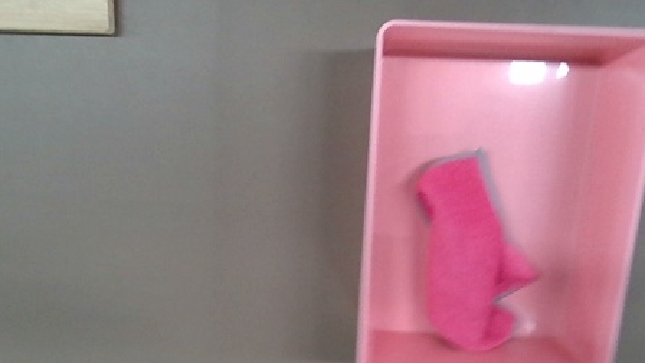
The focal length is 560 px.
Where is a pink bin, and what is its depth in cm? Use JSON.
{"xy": [559, 101], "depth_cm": 56.4}
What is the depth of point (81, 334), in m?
0.638
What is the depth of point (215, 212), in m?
0.599
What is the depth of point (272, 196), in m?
0.595
